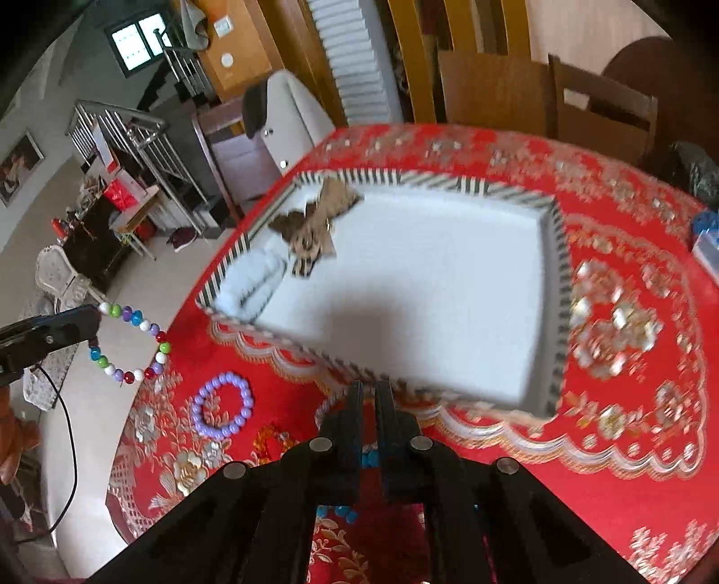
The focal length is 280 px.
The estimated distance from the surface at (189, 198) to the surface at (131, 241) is 95.0 cm.
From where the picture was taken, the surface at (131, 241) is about 196.4 cm away.
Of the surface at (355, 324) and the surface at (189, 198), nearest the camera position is the surface at (355, 324).
